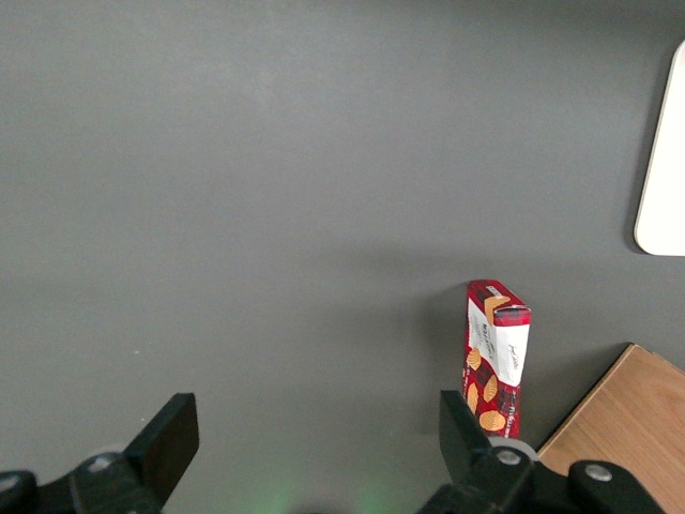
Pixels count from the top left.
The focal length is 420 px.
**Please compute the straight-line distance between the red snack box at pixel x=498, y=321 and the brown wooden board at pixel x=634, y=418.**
Straight line: 234 mm.

